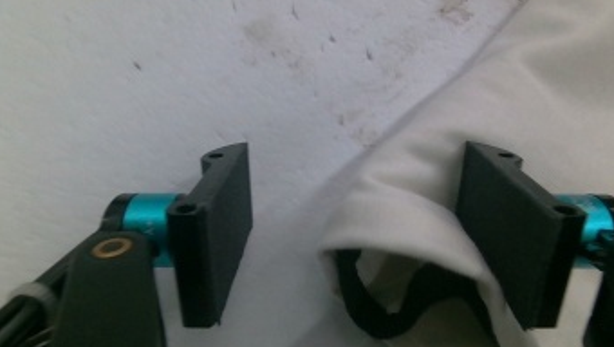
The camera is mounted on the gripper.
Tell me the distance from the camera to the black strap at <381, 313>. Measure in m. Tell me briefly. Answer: 0.088 m or so.
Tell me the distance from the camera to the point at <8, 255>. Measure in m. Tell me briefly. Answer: 0.100 m or so.
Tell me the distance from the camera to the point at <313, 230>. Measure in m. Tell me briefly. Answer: 0.110 m or so.
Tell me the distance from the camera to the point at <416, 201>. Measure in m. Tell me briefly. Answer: 0.094 m or so.
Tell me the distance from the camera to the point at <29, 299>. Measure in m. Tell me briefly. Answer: 0.063 m or so.
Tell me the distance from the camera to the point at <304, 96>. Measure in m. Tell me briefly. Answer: 0.126 m or so.
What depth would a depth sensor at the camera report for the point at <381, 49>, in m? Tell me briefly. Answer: Its depth is about 0.136 m.
